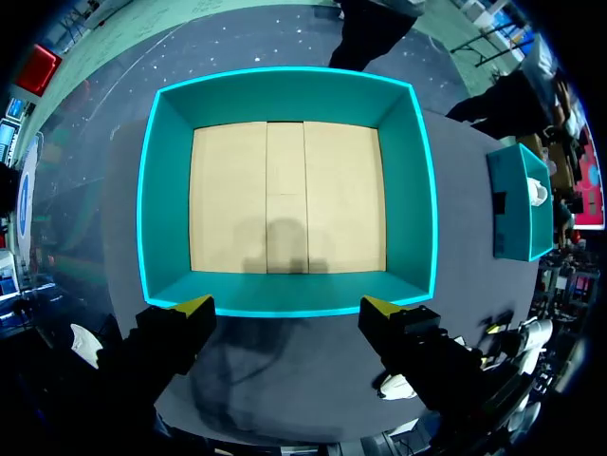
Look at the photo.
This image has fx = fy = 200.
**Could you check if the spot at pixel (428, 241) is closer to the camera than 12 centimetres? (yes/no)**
no

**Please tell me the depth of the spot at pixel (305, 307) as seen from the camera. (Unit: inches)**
8.2 inches

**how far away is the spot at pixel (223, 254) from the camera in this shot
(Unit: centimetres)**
32.8 centimetres

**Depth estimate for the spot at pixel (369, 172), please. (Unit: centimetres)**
33.6 centimetres

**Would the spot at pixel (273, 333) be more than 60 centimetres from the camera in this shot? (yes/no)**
no

